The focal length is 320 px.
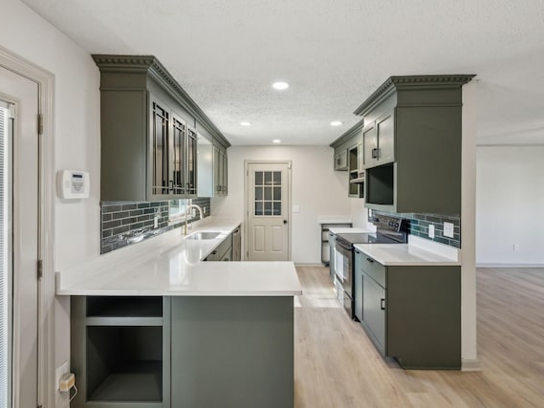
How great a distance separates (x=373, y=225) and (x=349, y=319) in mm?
1667

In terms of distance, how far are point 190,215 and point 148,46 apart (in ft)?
9.54

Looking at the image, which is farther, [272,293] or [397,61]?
[397,61]

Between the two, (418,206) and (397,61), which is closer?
(397,61)

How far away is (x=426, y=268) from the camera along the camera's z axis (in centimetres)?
259

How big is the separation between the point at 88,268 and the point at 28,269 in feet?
1.44

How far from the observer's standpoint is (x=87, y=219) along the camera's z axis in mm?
2047

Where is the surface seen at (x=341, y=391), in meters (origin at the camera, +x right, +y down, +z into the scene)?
(0.50, 1.36, 2.32)

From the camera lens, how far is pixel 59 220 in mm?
1787

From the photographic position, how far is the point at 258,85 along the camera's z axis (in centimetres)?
272

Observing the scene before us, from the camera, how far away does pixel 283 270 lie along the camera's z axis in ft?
7.15

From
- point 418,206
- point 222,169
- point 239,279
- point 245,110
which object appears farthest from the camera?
point 222,169

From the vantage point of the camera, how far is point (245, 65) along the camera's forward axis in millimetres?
2303

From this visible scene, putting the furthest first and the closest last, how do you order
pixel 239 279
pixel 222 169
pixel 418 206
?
1. pixel 222 169
2. pixel 418 206
3. pixel 239 279

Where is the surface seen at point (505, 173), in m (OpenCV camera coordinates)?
(4.41, -0.58, 6.08)

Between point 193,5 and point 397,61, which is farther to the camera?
point 397,61

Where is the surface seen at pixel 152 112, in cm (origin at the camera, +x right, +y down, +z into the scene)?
(-87, -66, 230)

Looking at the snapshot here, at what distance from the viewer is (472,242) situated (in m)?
2.56

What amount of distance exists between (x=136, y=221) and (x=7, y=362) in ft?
4.59

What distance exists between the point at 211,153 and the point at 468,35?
3.35m

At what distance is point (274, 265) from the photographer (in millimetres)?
2350

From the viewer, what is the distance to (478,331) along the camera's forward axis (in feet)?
10.9

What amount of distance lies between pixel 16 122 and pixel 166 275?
1.17 metres
